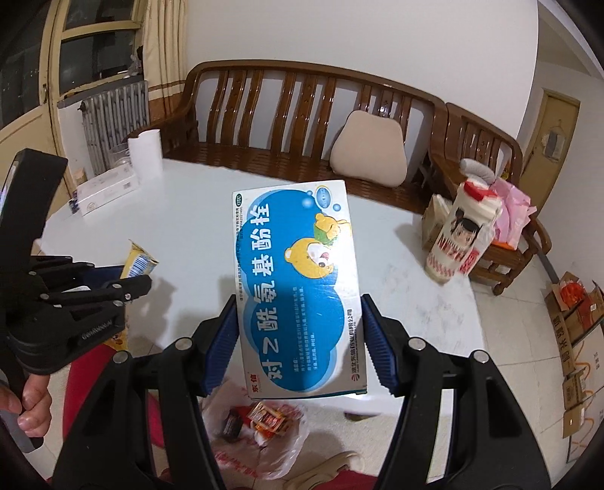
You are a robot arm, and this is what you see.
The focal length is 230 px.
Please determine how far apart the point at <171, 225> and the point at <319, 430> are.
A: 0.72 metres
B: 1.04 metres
A
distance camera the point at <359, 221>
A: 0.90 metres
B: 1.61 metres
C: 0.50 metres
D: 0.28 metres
C
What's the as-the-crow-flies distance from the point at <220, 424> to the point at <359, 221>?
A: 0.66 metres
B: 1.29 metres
A
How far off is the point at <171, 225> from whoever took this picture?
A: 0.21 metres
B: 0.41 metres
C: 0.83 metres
B
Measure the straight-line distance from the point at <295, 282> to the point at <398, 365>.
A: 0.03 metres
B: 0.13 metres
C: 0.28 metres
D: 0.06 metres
D
